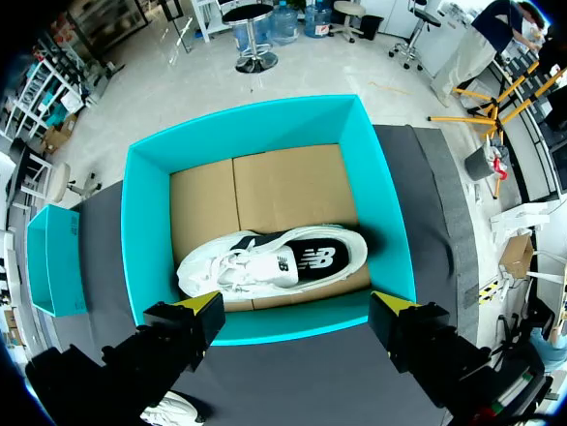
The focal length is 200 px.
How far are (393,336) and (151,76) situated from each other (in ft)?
8.989

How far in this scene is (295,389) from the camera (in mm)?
287

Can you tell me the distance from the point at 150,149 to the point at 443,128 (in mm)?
1971

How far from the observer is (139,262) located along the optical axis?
244 mm

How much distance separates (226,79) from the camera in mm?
1443

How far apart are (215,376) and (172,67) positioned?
8.414 feet

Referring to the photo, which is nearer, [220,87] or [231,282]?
[231,282]

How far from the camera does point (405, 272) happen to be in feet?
0.672

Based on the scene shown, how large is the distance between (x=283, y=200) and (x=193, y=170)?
19.5 centimetres

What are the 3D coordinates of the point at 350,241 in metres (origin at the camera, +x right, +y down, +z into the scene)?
(0.083, 0.035, 0.240)

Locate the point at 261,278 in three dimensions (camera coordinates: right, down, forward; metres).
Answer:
(-0.028, 0.082, 0.247)

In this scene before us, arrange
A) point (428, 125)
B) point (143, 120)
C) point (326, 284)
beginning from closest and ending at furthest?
1. point (326, 284)
2. point (428, 125)
3. point (143, 120)

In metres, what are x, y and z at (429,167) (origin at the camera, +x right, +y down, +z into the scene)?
(0.330, -0.110, 0.370)

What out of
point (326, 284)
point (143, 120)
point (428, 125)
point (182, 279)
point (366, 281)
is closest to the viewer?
point (326, 284)

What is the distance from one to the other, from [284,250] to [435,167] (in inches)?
15.71

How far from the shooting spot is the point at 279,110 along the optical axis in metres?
0.266

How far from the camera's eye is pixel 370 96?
1.334 metres

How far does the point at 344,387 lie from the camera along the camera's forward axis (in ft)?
0.926

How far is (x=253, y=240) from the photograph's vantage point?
0.921ft

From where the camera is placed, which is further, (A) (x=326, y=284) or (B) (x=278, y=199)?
(B) (x=278, y=199)

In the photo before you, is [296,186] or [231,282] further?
[296,186]

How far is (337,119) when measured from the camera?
302mm

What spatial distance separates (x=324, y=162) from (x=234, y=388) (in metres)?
0.495
